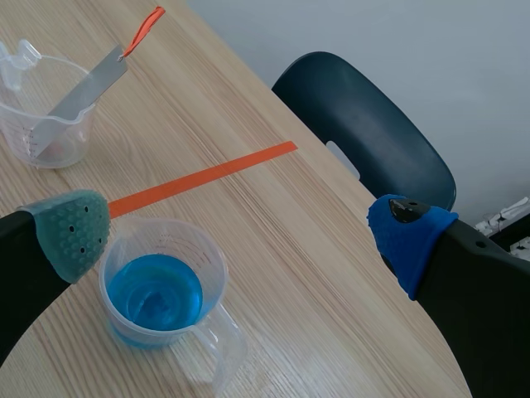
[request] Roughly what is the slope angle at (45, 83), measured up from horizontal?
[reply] About 70°.
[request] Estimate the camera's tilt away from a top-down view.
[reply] About 44°.
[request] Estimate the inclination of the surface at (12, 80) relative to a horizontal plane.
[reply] About 76°.
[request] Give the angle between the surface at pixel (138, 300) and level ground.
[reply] About 22°.
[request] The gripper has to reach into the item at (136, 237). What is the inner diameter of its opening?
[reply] About 86 mm.
